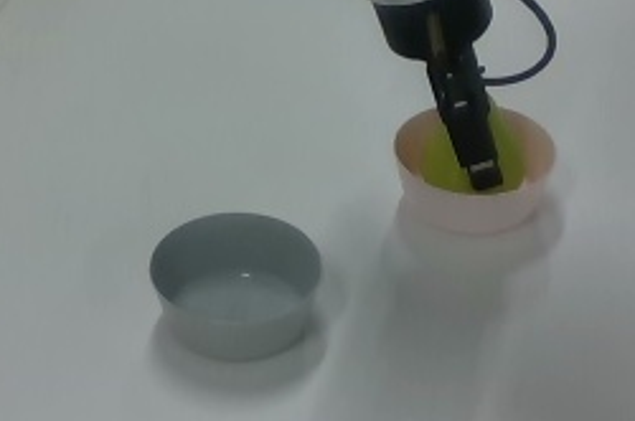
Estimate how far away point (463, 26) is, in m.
1.019
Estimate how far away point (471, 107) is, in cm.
102.2
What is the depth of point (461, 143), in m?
1.040
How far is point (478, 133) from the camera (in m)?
1.034
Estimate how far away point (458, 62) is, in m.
1.033
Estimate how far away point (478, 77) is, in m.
1.059
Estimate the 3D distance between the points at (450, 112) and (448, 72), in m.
0.031
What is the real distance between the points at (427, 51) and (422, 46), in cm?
0.5
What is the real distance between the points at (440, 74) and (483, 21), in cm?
4.5
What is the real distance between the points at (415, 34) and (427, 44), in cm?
1.1
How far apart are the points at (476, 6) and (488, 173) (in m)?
0.129
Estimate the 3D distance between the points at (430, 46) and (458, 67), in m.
0.026
